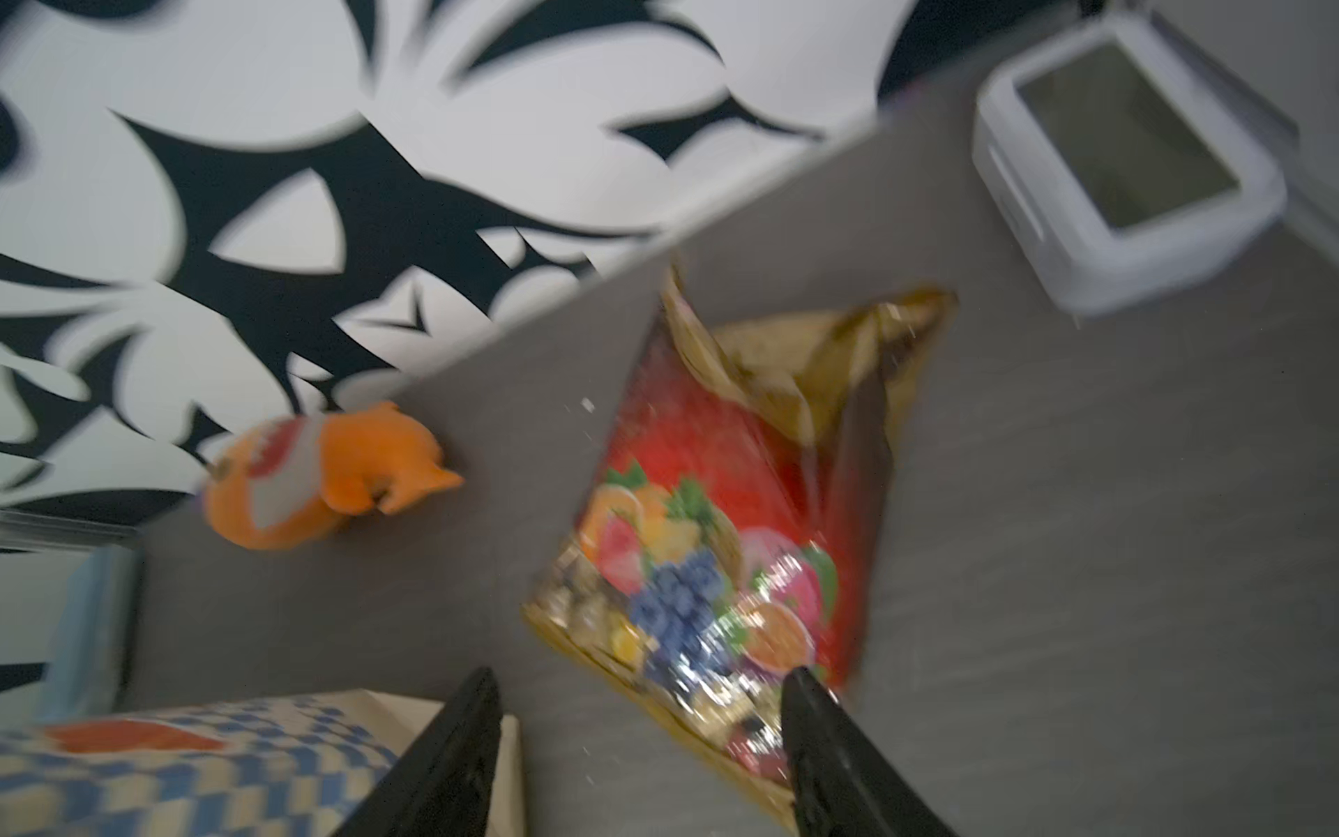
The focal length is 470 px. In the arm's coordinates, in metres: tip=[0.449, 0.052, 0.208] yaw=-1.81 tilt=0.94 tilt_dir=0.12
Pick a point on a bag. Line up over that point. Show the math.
Bag: pixel (704, 585)
Going straight down, the gripper lands at: (802, 653)
Error right in the image ≈ -0.030 m
Error up in the image ≈ 0.029 m
Image right, in the arm's axes = (cos(yaw), sin(yaw)) = (cos(-1.81), sin(-1.81)) = (-0.237, -0.972)
Image up, in the arm's axes = (-sin(yaw), cos(yaw)) = (0.972, -0.237)
Move = error right × image right + error up × image up = -0.030 × (-0.237, -0.972) + 0.029 × (0.972, -0.237) = (0.035, 0.022) m
New position = tip + move = (0.449, 0.052) + (0.035, 0.022) = (0.484, 0.074) m
Length of the move = √(0.035² + 0.022²) = 0.041 m
Already lined up (within 0.02 m)? 0.041 ≥ 0.02, so no
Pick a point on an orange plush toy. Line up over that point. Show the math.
Orange plush toy: pixel (304, 472)
Going straight down, the gripper lands at: (802, 653)
Error right in the image ≈ -0.347 m
Error up in the image ≈ 0.116 m
Image right, in the arm's axes = (cos(yaw), sin(yaw)) = (cos(-1.81), sin(-1.81)) = (-0.237, -0.972)
Image up, in the arm's axes = (-sin(yaw), cos(yaw)) = (0.972, -0.237)
Move = error right × image right + error up × image up = -0.347 × (-0.237, -0.972) + 0.116 × (0.972, -0.237) = (0.195, 0.310) m
New position = tip + move = (0.449, 0.052) + (0.195, 0.310) = (0.644, 0.362) m
Length of the move = √(0.195² + 0.310²) = 0.366 m
Already lined up (within 0.02 m)? 0.366 ≥ 0.02, so no
